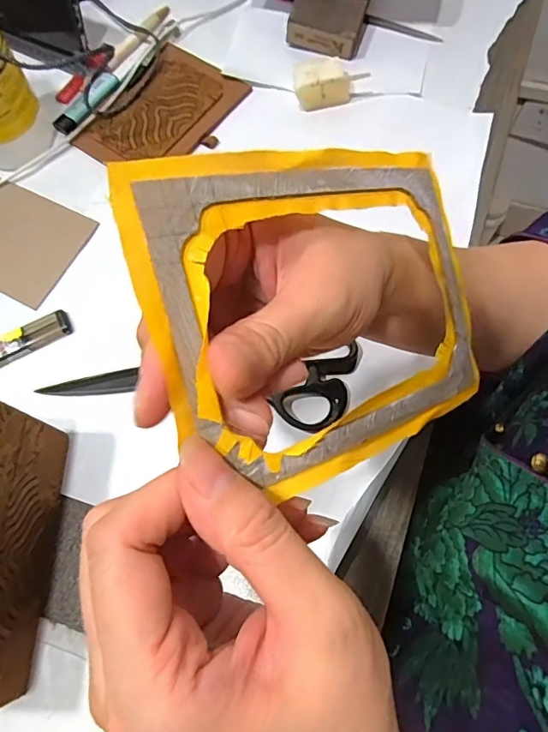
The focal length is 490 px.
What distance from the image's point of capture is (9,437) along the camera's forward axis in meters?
0.305

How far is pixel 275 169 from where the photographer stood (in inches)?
6.43

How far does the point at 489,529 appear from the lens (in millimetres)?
248

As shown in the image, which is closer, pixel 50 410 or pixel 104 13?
pixel 50 410

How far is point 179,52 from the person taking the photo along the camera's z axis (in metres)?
0.514

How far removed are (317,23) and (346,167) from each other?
406mm

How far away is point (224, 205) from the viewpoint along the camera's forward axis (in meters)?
0.153

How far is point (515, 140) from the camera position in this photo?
1.024 m

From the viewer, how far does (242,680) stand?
13.1 cm

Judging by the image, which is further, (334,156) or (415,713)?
(415,713)

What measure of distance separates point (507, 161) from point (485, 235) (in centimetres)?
16.0

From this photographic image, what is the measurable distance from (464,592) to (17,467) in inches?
11.02

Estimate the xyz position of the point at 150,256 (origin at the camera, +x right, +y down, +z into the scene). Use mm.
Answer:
(-35, -31, 141)

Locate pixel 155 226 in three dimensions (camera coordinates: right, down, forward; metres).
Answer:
(-0.034, -0.040, 0.142)

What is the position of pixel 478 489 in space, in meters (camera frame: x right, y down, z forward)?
(0.111, 0.067, 0.269)

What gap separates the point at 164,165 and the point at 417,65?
1.542 ft

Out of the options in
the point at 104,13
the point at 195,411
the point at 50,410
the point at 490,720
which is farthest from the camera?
the point at 104,13

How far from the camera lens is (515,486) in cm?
24.4

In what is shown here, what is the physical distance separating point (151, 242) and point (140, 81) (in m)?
0.450

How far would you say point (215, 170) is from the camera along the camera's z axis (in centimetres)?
15.2

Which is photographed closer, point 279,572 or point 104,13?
point 279,572

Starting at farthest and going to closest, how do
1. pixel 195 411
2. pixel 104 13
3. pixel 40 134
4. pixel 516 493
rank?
pixel 104 13 → pixel 40 134 → pixel 516 493 → pixel 195 411

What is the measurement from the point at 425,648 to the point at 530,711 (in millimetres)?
98
